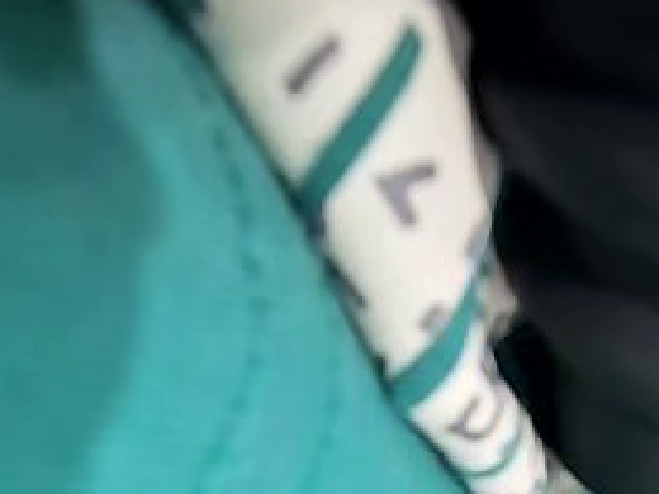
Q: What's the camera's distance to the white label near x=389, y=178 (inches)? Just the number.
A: 2.4
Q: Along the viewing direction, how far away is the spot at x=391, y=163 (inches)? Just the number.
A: 2.4
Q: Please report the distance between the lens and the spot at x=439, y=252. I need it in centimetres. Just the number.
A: 6.5
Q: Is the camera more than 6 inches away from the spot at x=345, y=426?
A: no
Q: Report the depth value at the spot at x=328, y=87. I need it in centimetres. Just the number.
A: 5.8
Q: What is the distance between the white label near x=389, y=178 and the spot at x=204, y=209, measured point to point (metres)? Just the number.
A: 0.015
